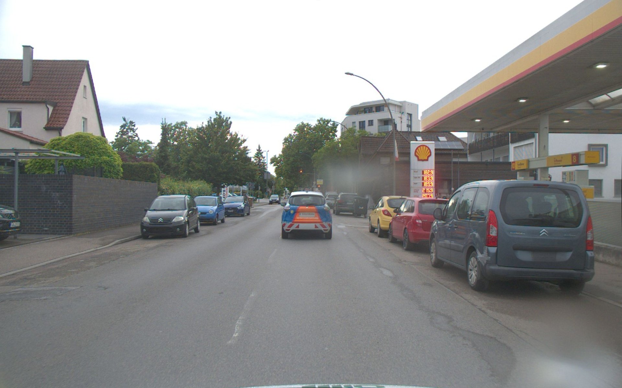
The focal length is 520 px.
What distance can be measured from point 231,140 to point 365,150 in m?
20.6

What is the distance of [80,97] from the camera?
3765 cm

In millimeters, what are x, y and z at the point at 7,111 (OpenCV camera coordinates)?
(-20508, -5061, 34752)

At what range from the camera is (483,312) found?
22.5 ft

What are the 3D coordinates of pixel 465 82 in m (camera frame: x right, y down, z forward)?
(6.41, -4.43, 22.40)

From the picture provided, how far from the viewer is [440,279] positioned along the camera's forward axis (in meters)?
9.39

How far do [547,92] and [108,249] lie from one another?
54.1 ft

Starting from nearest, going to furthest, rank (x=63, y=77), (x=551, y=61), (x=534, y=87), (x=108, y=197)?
(x=551, y=61)
(x=534, y=87)
(x=108, y=197)
(x=63, y=77)

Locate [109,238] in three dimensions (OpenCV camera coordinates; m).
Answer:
(-6.96, 1.52, 17.60)

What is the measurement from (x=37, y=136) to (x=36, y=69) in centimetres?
584

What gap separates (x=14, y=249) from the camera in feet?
46.5

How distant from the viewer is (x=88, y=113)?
39124mm

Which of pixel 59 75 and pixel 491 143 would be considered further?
pixel 491 143

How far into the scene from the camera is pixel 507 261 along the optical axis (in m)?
8.00

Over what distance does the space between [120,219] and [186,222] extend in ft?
16.6

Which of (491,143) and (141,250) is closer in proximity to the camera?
(141,250)

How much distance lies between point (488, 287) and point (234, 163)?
4381 centimetres

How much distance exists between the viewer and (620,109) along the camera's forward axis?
78.5ft

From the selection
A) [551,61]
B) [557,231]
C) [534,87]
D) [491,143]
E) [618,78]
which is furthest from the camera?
[491,143]

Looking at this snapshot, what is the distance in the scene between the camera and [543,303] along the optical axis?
7671 mm

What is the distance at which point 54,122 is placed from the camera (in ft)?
116

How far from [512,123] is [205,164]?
30.5 meters

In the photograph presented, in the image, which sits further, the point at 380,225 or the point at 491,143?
the point at 491,143
